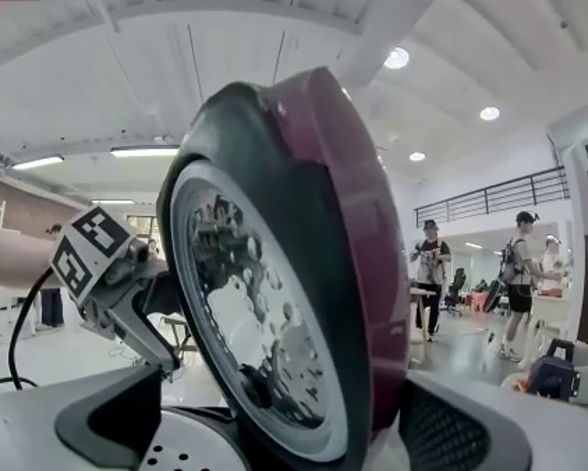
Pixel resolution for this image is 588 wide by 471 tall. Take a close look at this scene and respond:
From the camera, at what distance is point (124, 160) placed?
9.874ft

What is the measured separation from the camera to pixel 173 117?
220.1 centimetres

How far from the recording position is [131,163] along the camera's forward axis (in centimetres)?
314.7

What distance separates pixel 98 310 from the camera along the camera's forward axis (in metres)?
0.15

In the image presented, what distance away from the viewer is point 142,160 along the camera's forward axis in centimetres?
312.5

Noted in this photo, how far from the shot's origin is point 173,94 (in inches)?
71.99

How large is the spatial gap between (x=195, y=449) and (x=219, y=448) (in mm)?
39

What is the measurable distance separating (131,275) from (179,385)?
6.468 feet

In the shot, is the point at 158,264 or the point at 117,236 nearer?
the point at 117,236

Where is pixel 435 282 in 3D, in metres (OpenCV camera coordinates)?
(1.979, 0.588, 2.591)

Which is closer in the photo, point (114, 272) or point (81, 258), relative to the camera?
point (81, 258)

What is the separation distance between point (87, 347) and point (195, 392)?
1704mm

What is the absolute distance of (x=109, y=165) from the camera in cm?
304.8

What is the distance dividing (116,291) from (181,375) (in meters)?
2.11

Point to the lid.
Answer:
(284, 282)

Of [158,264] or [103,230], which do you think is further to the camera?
[158,264]

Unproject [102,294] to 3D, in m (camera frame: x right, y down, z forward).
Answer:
(-0.189, 0.052, 0.153)

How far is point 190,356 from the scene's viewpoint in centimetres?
201.6
